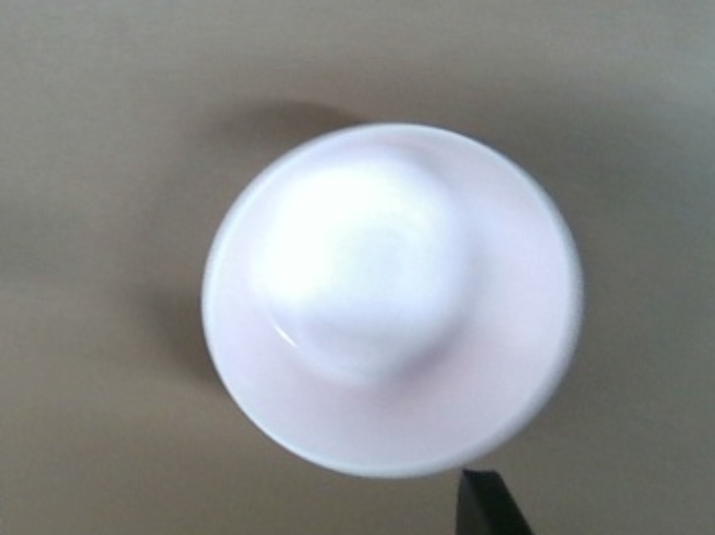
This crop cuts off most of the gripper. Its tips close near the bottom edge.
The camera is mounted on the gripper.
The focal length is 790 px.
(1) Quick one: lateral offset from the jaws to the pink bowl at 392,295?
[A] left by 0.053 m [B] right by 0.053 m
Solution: B
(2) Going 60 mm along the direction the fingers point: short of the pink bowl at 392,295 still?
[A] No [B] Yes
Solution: B
